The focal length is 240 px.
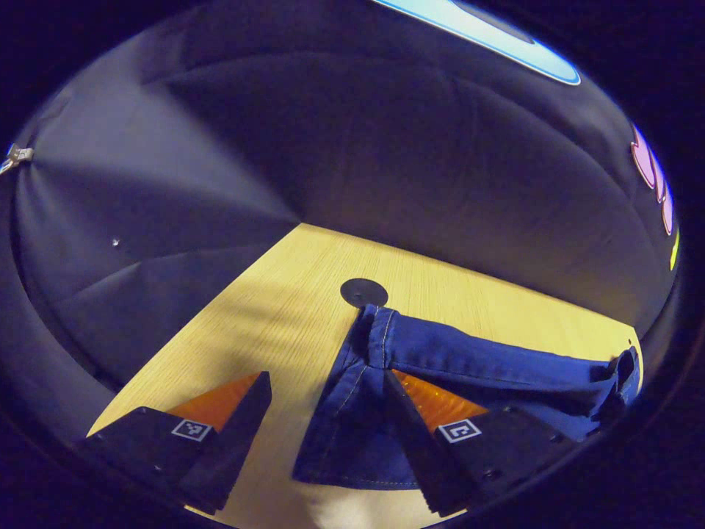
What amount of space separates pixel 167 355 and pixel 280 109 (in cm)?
30.8

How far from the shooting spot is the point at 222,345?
0.580 feet

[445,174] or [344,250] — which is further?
[344,250]

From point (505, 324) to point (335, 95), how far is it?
36.6cm

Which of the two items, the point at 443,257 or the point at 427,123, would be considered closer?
the point at 427,123

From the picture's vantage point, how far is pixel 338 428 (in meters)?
0.129

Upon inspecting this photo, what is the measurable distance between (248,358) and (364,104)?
0.958ft

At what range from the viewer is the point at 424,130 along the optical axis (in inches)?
7.49

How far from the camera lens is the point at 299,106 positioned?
0.640ft

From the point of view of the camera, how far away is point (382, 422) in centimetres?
13.3

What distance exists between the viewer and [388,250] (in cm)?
35.8

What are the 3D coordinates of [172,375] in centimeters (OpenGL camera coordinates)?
(-14.9, -10.8, -13.3)

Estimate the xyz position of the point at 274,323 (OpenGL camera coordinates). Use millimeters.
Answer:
(-76, -66, -214)

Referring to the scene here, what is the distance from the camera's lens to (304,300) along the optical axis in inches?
9.74

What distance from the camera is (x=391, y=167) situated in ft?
0.787

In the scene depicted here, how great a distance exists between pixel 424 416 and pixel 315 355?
0.415 ft

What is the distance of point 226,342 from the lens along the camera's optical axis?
182 mm

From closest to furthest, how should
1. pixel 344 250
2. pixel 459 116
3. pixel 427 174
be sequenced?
pixel 459 116
pixel 427 174
pixel 344 250

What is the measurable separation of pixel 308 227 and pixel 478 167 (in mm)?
277

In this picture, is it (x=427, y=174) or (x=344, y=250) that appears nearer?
(x=427, y=174)

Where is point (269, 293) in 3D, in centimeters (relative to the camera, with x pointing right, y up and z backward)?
(-9.2, -3.7, -24.6)

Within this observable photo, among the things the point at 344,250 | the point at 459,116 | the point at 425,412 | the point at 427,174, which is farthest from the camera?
the point at 344,250

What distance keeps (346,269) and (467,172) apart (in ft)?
0.655
